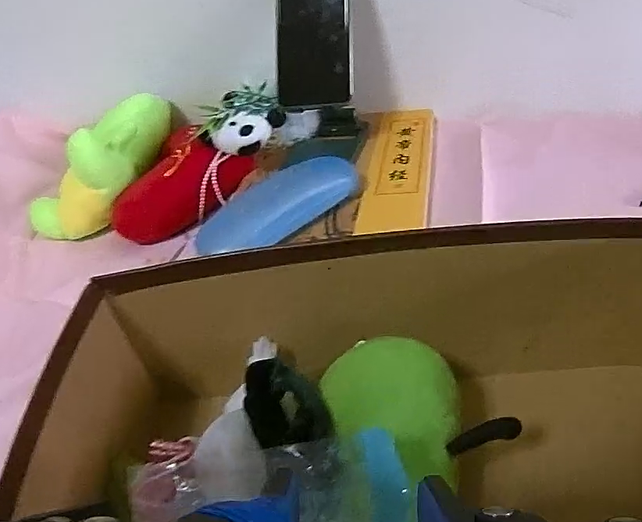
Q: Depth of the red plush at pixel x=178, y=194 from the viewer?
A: About 54.4 centimetres
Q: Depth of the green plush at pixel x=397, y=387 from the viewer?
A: About 26.4 centimetres
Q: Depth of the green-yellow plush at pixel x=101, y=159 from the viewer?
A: About 53.0 centimetres
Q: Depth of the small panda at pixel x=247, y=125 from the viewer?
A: About 55.3 centimetres
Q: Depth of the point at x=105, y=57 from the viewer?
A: About 64.4 centimetres
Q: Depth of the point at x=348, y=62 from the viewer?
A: About 52.5 centimetres
